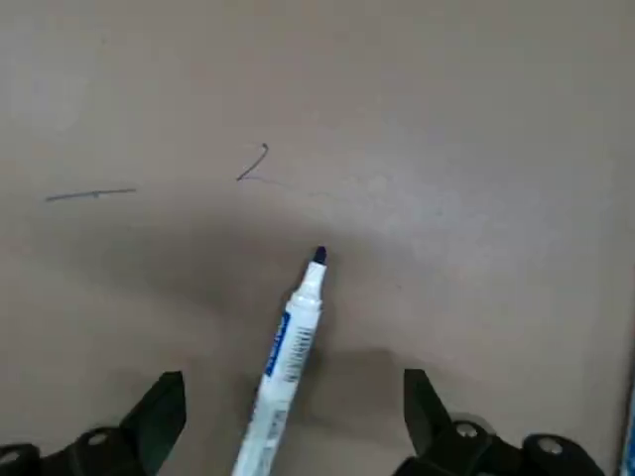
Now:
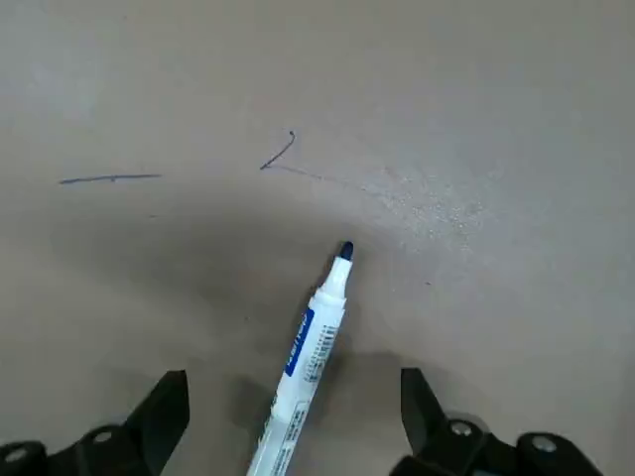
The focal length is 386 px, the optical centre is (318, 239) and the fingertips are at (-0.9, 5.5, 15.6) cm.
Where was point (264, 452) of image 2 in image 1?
[249, 450]
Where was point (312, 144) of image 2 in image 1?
[284, 155]
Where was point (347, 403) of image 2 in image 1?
[327, 400]
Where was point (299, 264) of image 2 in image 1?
[275, 269]
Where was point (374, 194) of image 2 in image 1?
[346, 202]
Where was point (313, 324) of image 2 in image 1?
[289, 327]
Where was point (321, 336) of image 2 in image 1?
[298, 338]
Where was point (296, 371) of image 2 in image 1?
[275, 372]
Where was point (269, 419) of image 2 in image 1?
[252, 419]
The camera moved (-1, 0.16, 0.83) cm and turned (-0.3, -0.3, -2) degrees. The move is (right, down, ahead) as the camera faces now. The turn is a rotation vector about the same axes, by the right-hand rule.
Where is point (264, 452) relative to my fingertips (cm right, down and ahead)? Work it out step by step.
In image 1: (249, 450)
Lens distortion: small
With the camera's turn undone = (249, 450) rotated by (0.3, 0.3, 2) degrees = (244, 445)
Disparity in x = 244 − 264 = -20 px
Pixels from centre = 244 − 318 = -74 px
Depth = (focal length × move right − pixels from centre × move ahead) ÷ disparity = (386 × (-1) − (-74) × 0.83) ÷ (-20) = (-386 − (-61.42)) ÷ (-20) = -324.58 ÷ (-20) = 16.2 cm
Right of the camera = (x − centre x) × depth ÷ focal length = (264 − 318) × 16.2 ÷ 386 = -2.3 cm
Down from the camera = (y − centre y) × depth ÷ focal length = (452 − 239) × 16.2 ÷ 386 = 8.9 cm
Offset = (right, down, depth) − fingertips = (-2.3, 8.9, 16.2) − (-0.9, 5.5, 15.6) = (-1.4, 3.4, 0.6) cm
Between the fingers? no
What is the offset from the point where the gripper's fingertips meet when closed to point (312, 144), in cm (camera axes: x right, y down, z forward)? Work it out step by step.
In image 1: (284, 155)
Lens distortion: small
With the camera's turn undone = (284, 155) rotated by (0.3, 0.3, 2) degrees = (289, 152)
Disparity in x = 289 − 312 = -23 px
Pixels from centre = 289 − 318 = -29 px
Depth = (focal length × move right − pixels from centre × move ahead) ÷ disparity = (386 × (-1) − (-29) × 0.83) ÷ (-23) = (-386 − (-24.07)) ÷ (-23) = -361.93 ÷ (-23) = 15.7 cm
Right of the camera = (x − centre x) × depth ÷ focal length = (312 − 318) × 15.7 ÷ 386 = -0.2 cm
Down from the camera = (y − centre y) × depth ÷ focal length = (144 − 239) × 15.7 ÷ 386 = -3.9 cm
Offset = (right, down, depth) − fingertips = (-0.2, -3.9, 15.7) − (-0.9, 5.5, 15.6) = (0.7, -9.4, 0.1) cm
Between the fingers? no
